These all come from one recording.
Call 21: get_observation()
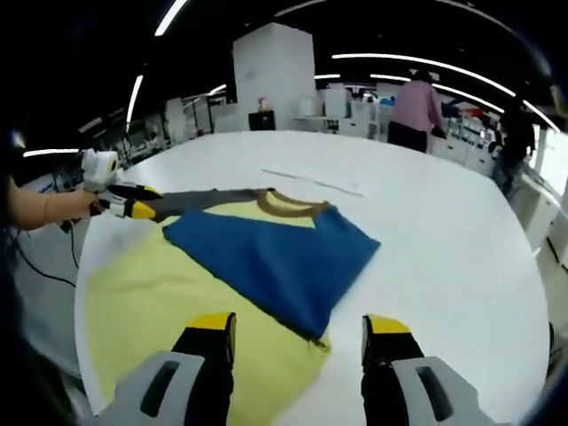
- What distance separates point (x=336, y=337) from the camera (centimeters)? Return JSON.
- {"result_cm": 13.9}
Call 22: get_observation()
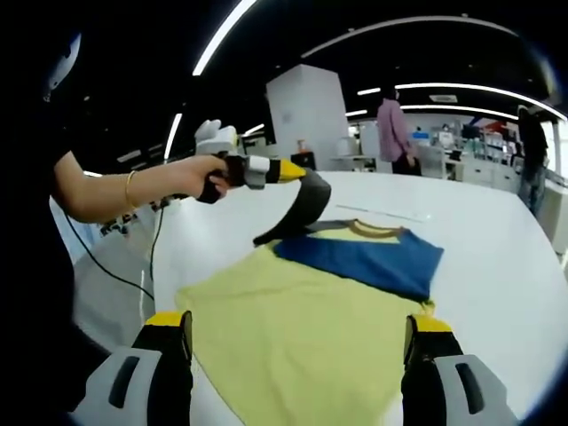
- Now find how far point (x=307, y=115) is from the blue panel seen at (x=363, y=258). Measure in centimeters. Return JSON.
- {"result_cm": 302.8}
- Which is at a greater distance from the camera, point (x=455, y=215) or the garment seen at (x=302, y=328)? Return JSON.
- {"result": "point (x=455, y=215)"}
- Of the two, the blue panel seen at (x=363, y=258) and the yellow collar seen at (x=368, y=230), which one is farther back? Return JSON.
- {"result": "yellow collar"}
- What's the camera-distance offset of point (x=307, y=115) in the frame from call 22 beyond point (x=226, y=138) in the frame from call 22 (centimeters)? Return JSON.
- {"result_cm": 241.7}
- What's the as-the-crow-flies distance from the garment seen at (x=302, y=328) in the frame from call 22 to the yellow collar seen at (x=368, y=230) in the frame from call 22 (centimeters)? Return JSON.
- {"result_cm": 27.1}
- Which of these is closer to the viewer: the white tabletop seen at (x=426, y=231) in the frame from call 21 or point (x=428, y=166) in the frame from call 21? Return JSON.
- {"result": "white tabletop seen at (x=426, y=231) in the frame from call 21"}
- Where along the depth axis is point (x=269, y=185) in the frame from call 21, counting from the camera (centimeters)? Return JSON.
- {"result_cm": 39.6}
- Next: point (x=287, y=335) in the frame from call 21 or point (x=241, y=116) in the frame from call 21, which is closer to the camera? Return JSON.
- {"result": "point (x=287, y=335) in the frame from call 21"}
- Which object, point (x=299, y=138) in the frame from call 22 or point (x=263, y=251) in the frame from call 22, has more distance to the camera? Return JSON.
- {"result": "point (x=299, y=138) in the frame from call 22"}
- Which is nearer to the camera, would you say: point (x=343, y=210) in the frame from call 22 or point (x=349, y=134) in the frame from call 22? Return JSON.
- {"result": "point (x=343, y=210) in the frame from call 22"}
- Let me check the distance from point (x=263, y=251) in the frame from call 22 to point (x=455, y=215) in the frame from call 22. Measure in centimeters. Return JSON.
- {"result_cm": 51.4}
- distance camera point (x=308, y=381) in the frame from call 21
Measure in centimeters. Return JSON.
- {"result_cm": 10.9}
